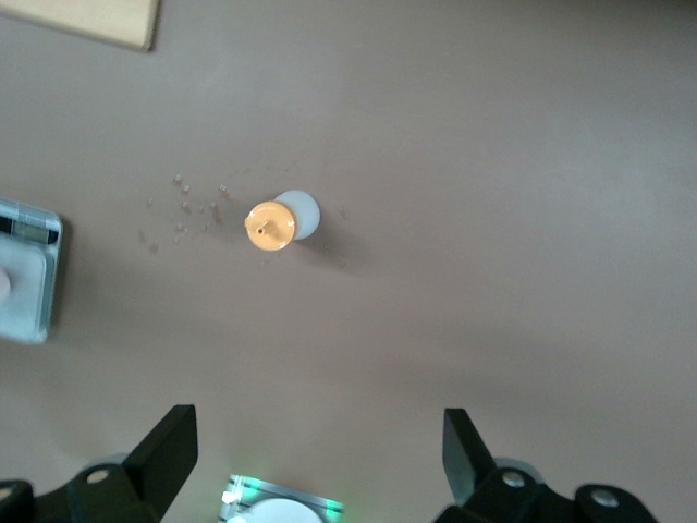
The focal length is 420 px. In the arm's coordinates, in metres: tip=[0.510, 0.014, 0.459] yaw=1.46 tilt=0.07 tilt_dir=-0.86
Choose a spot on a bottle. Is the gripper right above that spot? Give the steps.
Bottle: at (280, 223)
Going straight down, the gripper lands at: (355, 251)
Gap right in the image ≈ -0.075 m
Gap up in the image ≈ 0.053 m
Image right, in the arm's axes = (cos(yaw), sin(yaw)) = (cos(1.46), sin(1.46)) = (0.111, 0.994)
Image up, in the arm's axes = (-sin(yaw), cos(yaw)) = (-0.994, 0.111)
Move = gap right * image right + gap up * image up = -0.075 * (0.111, 0.994) + 0.053 * (-0.994, 0.111) = (-0.061, -0.069) m
Target = tip + move = (0.510, 0.014) + (-0.061, -0.069) = (0.449, -0.055) m
Length of the move = sqrt((-0.061)^2 + (-0.069)^2) = 0.092 m
Lined up (within 0.02 m)? 0.092 >= 0.02, so no
